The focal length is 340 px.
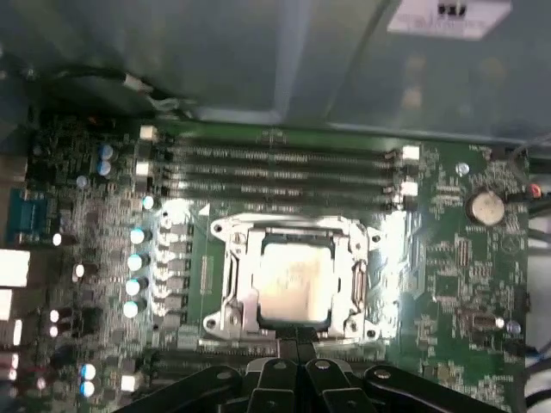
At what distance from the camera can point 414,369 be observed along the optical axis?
204mm

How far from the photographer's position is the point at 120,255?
20.1 cm

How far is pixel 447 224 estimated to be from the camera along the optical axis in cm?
21.0

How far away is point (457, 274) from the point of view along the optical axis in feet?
0.68

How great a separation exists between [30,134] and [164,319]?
5.39 inches

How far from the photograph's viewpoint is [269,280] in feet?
0.65

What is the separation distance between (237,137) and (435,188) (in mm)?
127

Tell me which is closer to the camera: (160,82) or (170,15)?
(170,15)

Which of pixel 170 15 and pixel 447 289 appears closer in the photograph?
pixel 170 15

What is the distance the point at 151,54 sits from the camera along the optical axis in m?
0.14

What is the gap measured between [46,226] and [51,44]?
0.366 feet

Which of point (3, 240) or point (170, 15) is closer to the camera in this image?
point (170, 15)

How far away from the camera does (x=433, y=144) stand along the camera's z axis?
213 mm

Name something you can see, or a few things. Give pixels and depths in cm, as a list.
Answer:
- socket [293, 277]: 19.7 cm
- green board [430, 285]: 20.8 cm

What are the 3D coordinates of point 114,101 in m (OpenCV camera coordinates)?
(-0.088, -0.060, 0.185)

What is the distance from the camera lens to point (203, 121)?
0.21 meters

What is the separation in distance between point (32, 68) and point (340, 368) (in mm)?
178

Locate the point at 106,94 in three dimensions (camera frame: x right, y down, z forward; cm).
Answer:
(-8.8, -6.1, 17.7)
